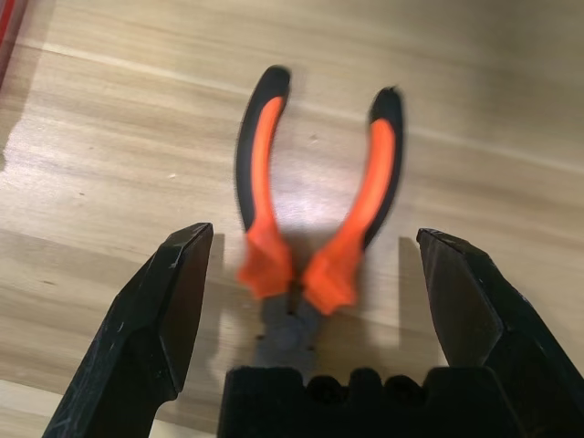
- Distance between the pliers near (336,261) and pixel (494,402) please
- around 86 millimeters
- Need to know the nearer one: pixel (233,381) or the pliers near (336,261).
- pixel (233,381)
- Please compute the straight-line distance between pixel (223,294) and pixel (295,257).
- around 34 millimeters
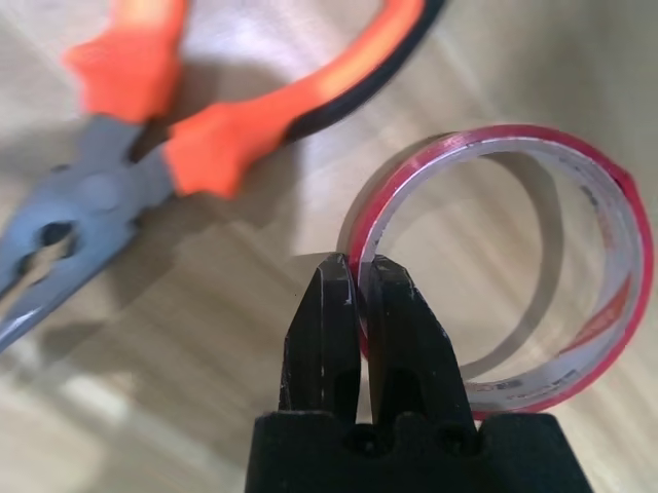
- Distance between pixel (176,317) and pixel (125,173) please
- around 49 millimeters
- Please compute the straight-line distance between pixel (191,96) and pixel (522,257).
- around 126 millimeters
